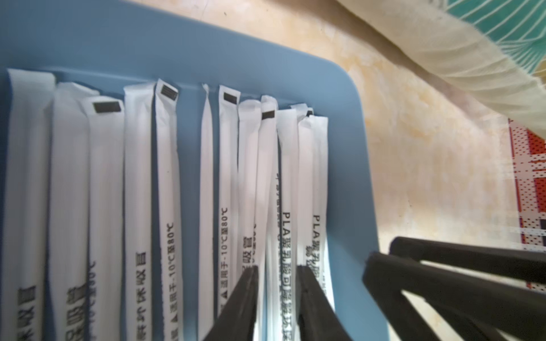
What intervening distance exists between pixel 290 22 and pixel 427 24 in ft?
0.317

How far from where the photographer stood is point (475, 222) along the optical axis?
0.913ft

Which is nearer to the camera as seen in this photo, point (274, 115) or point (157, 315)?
point (157, 315)

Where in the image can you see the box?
(206, 44)

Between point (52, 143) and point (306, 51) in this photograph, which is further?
point (306, 51)

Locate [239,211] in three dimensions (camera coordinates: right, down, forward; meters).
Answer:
(-0.023, 0.025, 0.119)

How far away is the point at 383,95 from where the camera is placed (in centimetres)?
21.0

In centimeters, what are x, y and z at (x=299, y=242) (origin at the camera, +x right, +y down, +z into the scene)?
(1.7, 4.8, 13.2)

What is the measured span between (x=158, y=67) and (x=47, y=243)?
0.090 meters

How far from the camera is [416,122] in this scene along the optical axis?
0.235m

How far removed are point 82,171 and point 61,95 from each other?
0.033 metres

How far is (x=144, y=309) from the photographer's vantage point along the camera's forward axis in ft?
0.301

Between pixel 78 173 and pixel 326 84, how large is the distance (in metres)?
0.145

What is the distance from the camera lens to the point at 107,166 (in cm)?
9.3

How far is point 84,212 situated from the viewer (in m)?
0.089

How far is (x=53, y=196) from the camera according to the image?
85 millimetres

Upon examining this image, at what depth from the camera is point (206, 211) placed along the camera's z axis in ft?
0.363

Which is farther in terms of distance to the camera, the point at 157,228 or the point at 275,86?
the point at 275,86
